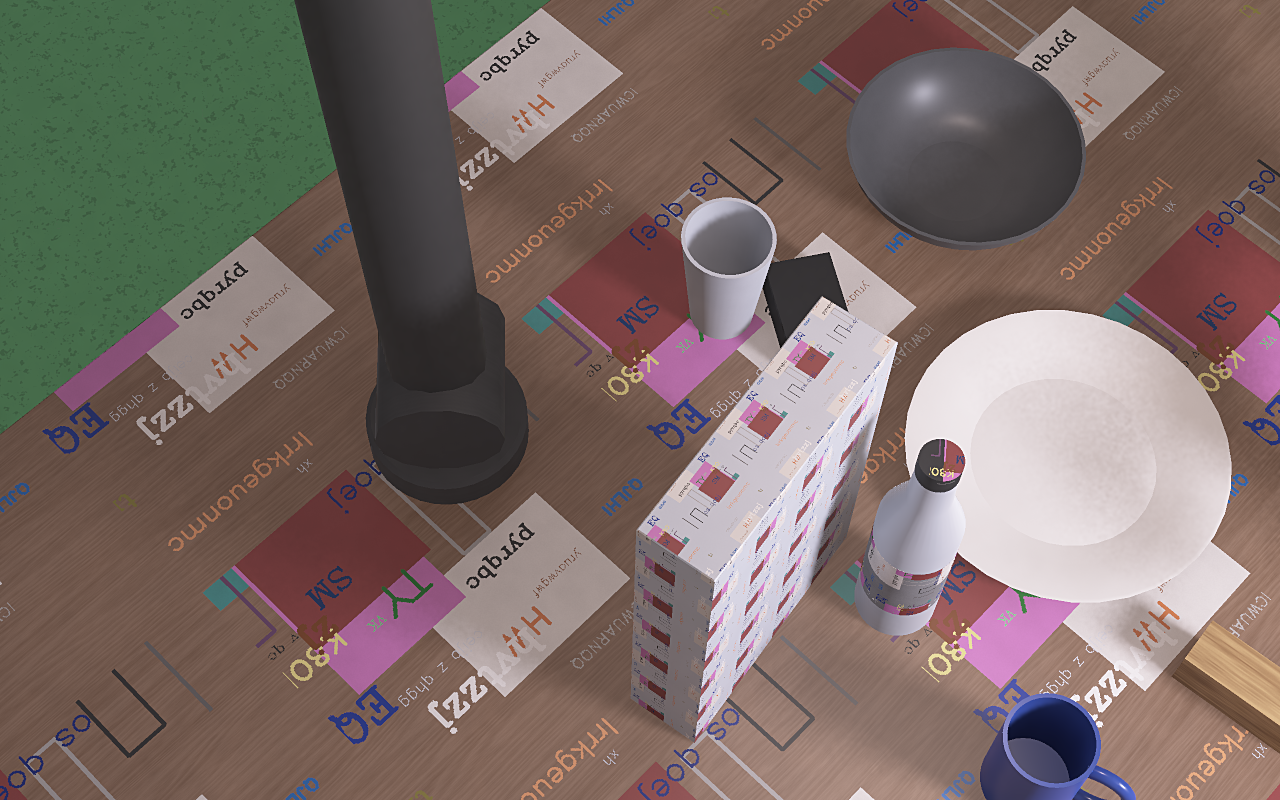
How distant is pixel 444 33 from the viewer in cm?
269.8

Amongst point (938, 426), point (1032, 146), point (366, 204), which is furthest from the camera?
point (1032, 146)

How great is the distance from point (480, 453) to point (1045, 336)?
45.5 centimetres

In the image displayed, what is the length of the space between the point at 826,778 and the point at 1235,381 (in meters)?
0.46

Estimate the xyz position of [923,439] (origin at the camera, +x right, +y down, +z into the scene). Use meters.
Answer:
(0.215, 0.030, 1.508)

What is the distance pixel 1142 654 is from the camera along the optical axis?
1448 millimetres

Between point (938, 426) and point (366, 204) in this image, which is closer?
point (366, 204)

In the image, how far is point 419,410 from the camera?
54.34 inches

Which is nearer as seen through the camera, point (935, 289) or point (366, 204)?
point (366, 204)

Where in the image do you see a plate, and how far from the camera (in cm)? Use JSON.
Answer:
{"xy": [1075, 454], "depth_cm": 151.8}

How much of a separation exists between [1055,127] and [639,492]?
0.46 m

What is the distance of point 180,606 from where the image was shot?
1.45 m

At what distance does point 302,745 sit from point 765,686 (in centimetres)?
33.2

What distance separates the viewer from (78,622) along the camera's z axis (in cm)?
144.7

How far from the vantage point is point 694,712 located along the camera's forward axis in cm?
135.8

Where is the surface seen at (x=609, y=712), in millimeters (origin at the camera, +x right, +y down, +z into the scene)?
(-22, 223, 1421)

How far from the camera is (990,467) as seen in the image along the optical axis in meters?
1.51

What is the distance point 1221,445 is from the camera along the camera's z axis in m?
1.51

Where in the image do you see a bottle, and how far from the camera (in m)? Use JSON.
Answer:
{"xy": [913, 543], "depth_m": 1.320}
